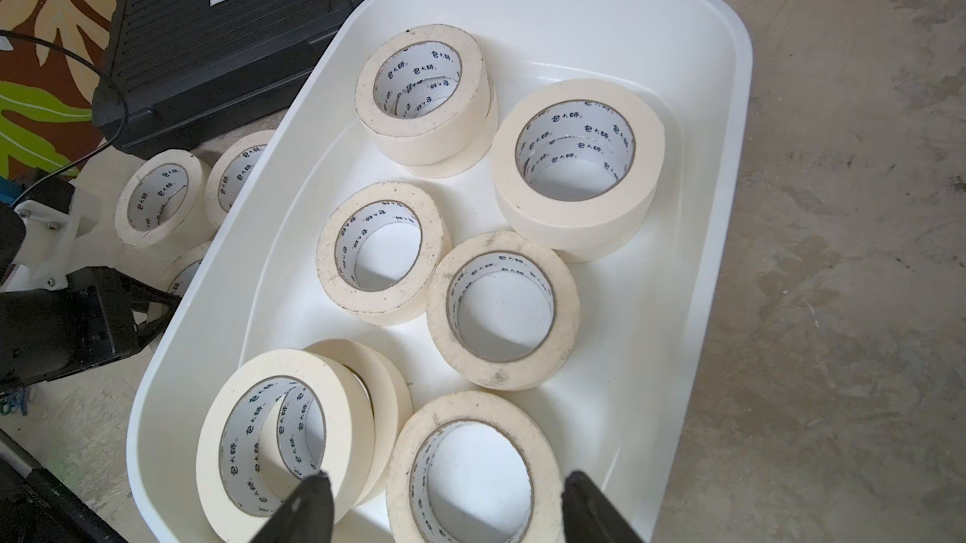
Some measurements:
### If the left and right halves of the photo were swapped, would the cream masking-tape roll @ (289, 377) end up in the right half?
Yes.

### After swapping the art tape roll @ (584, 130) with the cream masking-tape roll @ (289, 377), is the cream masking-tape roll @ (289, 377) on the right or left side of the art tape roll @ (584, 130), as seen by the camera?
Right.

